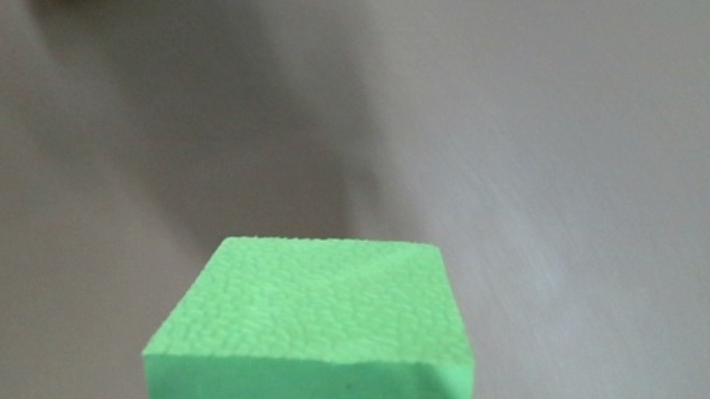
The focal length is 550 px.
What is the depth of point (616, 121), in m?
0.225
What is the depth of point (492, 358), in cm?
23.8
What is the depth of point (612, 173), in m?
0.228
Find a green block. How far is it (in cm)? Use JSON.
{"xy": [311, 368], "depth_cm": 9.7}
